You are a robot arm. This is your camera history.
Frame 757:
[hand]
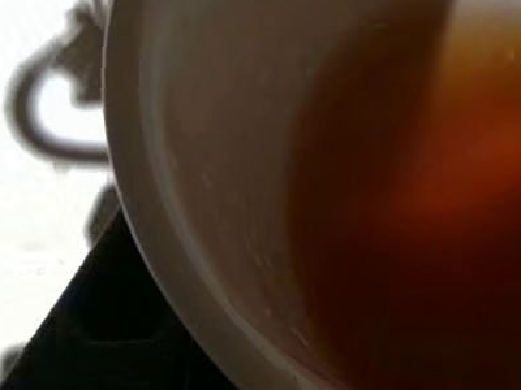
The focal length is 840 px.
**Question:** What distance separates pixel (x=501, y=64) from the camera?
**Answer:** about 99 millimeters

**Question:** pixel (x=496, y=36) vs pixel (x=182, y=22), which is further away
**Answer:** pixel (x=496, y=36)

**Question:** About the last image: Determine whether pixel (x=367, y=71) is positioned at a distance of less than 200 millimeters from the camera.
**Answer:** yes

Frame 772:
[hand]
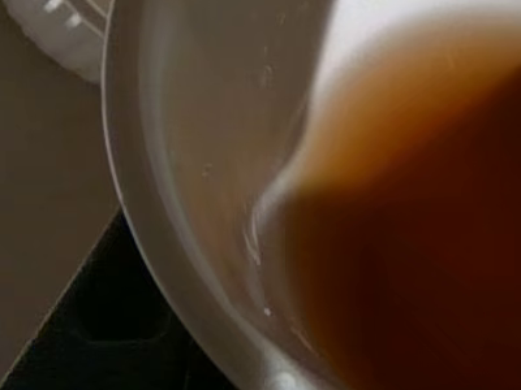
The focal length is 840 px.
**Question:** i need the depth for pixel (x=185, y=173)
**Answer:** about 74 millimeters

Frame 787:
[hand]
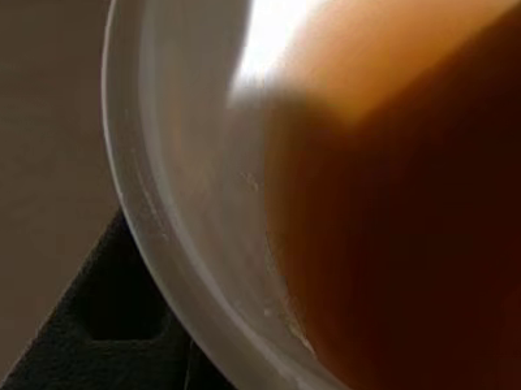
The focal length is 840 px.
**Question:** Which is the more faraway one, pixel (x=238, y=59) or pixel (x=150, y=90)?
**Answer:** pixel (x=238, y=59)

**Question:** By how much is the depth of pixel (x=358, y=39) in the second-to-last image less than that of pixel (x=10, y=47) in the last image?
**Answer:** 121 millimeters

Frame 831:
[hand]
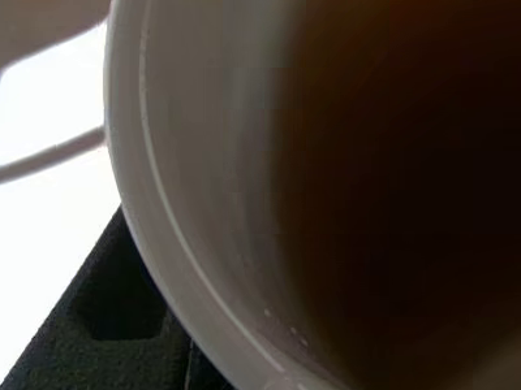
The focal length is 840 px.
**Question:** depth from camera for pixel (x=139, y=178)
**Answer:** about 59 millimeters

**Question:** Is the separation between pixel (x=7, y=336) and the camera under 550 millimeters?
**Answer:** yes

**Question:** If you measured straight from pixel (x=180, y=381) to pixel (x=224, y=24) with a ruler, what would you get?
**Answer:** about 30 millimeters

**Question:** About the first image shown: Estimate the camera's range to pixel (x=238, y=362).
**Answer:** about 53 millimeters

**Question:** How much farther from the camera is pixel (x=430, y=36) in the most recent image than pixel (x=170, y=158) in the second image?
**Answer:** 32 millimeters

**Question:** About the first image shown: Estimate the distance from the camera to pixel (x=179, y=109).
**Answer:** about 69 millimeters

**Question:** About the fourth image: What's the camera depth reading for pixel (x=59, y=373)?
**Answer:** about 71 millimeters

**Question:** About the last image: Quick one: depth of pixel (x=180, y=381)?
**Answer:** about 70 millimeters

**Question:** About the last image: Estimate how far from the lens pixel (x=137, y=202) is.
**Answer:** about 59 millimeters

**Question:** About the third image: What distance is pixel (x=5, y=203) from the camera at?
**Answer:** about 238 millimeters

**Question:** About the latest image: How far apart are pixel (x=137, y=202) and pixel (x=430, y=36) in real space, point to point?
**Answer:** about 57 millimeters

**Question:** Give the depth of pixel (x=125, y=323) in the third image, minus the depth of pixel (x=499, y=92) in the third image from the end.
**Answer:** -33 millimeters

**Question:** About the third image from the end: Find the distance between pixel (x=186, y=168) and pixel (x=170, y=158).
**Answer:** about 4 millimeters

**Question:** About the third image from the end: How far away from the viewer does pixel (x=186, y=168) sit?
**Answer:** about 75 millimeters

